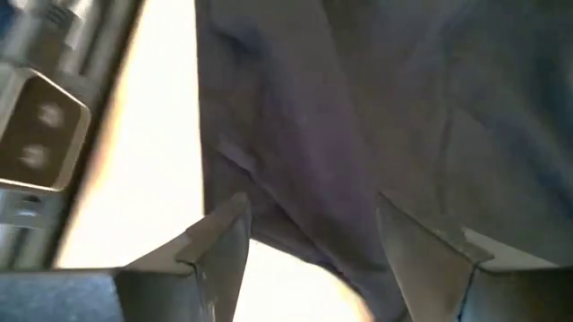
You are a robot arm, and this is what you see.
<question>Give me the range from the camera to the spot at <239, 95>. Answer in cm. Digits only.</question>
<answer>17.0</answer>
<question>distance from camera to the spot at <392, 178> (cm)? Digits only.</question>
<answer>16.9</answer>
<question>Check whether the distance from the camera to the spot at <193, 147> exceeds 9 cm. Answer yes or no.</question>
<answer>yes</answer>
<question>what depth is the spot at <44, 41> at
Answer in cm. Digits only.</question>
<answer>12.6</answer>
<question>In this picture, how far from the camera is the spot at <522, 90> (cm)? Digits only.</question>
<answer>19.1</answer>
